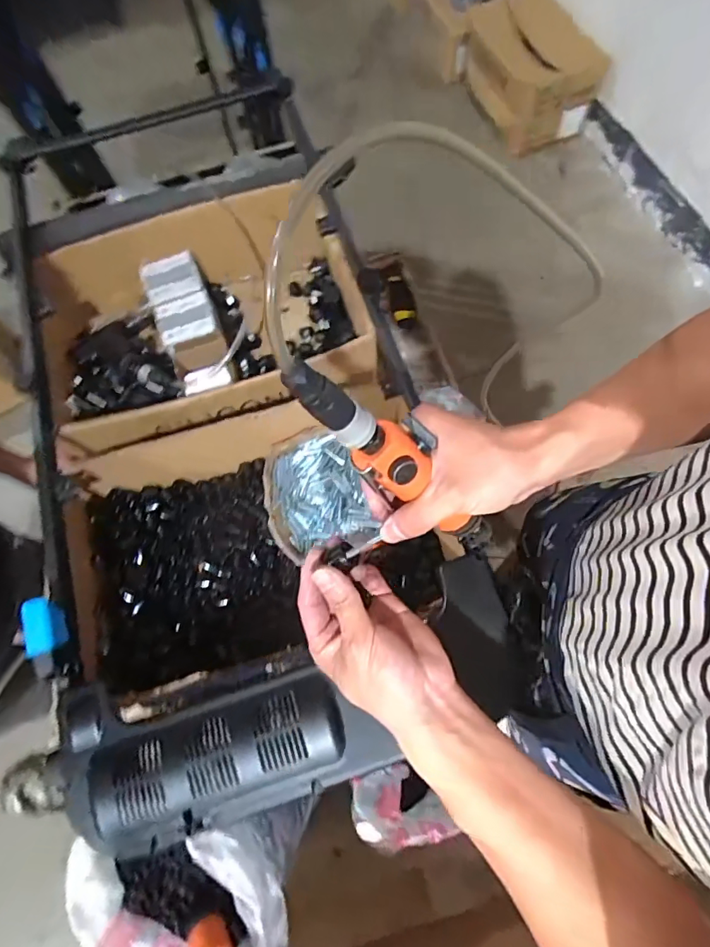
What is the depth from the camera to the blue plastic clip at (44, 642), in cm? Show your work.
Edges: (34, 597), (51, 676)
Physical span across the view ≈ 8.5 cm
Span in pixels = √((51 − 34)² + (676 − 597)²) = 81 px
Focal length ≈ 490 px
Distance = focal length × physical span / span in pixels = 490 × 8.5 / 81 = 51.4 cm
